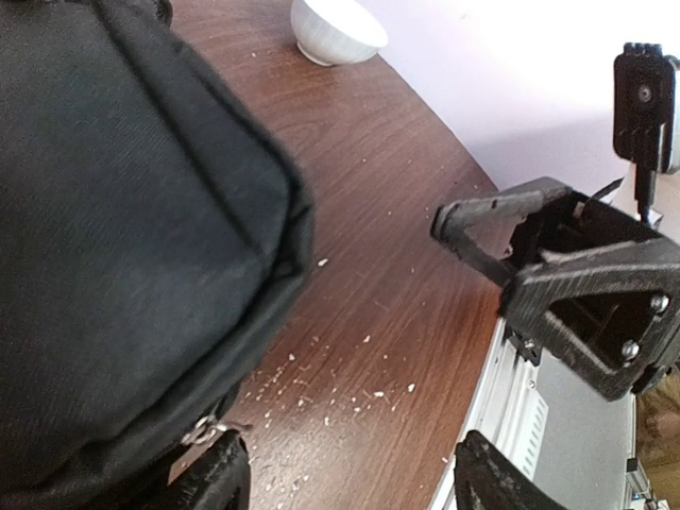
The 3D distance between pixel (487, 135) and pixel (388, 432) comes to 0.50 m.
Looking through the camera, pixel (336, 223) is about 0.29 m away.
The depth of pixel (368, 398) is 0.24 m.
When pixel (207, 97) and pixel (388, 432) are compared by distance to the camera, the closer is pixel (207, 97).
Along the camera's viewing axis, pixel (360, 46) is 0.34 m out.
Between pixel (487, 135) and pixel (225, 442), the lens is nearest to pixel (225, 442).
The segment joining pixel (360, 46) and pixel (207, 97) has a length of 0.33 m.
